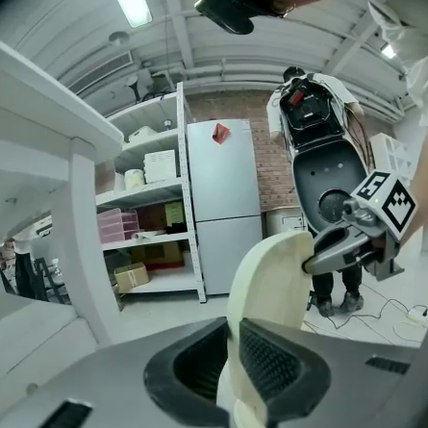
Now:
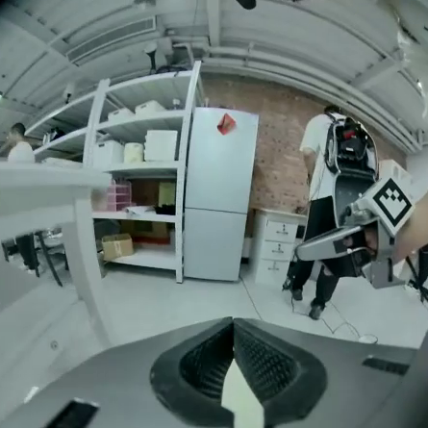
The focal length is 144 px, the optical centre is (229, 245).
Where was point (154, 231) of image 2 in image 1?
[166, 256]
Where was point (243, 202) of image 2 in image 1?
[254, 204]
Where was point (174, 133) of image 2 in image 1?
[171, 152]
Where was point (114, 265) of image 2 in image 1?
[131, 297]
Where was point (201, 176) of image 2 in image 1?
[206, 187]
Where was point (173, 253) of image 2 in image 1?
[191, 272]
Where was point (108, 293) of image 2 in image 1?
[127, 326]
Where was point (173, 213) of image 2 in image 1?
[185, 229]
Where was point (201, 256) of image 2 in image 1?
[221, 269]
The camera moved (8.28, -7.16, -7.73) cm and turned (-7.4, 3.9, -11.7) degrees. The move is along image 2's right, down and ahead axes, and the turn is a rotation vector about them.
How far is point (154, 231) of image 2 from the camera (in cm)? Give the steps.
Match in image 1: (166, 256)
Lens distortion: too large to triangulate
Depth by eye ≈ 161.8 cm
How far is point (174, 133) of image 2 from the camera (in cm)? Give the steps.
Match in image 1: (171, 152)
Lens distortion: too large to triangulate
Depth by eye ≈ 94.5 cm
